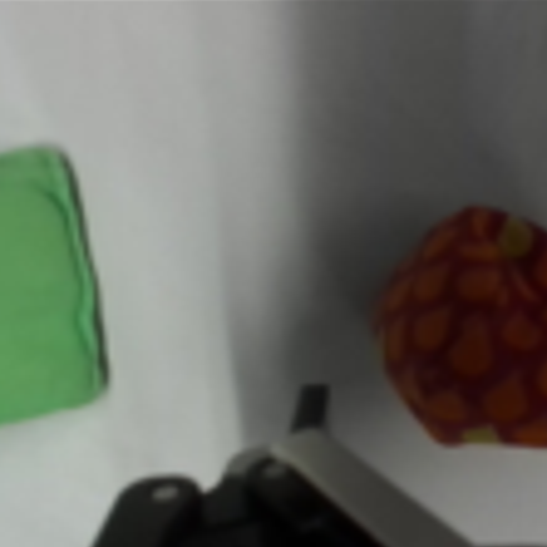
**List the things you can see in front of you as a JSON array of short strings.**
["green fabric-like item", "red and orange patterned object", "black and grey gripper", "white surface"]

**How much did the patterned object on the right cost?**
Can't tell from the photo

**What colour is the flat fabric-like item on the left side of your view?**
Green

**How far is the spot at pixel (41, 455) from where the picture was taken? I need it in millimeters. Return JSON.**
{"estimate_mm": 226}

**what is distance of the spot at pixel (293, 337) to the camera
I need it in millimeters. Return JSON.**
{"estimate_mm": 202}

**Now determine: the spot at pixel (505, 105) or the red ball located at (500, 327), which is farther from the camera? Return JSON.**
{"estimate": "spot at pixel (505, 105)"}

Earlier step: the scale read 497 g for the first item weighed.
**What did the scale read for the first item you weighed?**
497 g

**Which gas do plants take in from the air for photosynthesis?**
Carbon dioxide

